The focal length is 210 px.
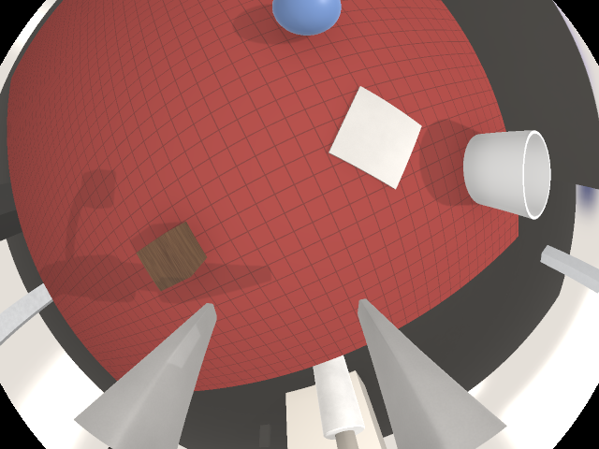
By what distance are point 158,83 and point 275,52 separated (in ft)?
0.380

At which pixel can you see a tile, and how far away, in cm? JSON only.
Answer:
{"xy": [376, 137], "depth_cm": 16.4}

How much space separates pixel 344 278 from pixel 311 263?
1.50 inches

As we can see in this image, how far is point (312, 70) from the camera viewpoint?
0.488 feet

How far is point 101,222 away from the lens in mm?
167

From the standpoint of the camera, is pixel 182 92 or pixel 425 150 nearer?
pixel 182 92

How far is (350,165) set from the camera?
0.172 m

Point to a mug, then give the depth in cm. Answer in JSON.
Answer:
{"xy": [504, 171], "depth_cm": 12.0}

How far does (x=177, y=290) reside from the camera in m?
0.192

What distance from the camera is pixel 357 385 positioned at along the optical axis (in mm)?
1282

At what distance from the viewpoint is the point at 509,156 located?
11.3cm

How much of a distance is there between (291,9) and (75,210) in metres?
0.319

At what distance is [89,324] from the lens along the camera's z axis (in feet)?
0.665

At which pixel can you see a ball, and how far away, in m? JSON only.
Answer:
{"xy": [306, 15], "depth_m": 0.100}

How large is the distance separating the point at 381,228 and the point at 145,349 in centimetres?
35.6

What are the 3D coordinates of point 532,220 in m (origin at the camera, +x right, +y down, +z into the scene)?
(2.454, -0.044, 1.239)

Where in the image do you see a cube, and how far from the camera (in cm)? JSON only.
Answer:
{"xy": [172, 256], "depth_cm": 14.1}

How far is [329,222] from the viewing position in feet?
0.601

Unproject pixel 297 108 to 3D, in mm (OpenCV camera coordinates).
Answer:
(-2, -97, 157)

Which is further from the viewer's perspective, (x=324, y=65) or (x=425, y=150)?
(x=425, y=150)
